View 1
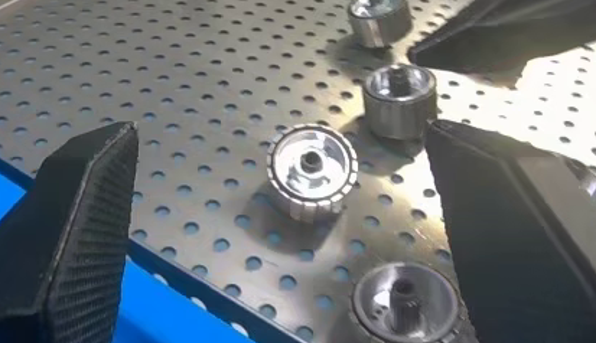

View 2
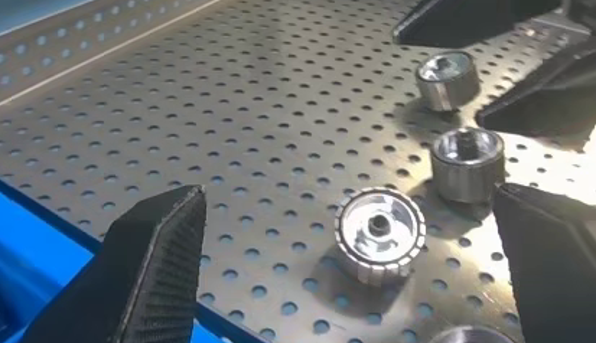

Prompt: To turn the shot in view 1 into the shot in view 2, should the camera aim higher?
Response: Yes

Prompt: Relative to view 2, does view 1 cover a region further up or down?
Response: Down

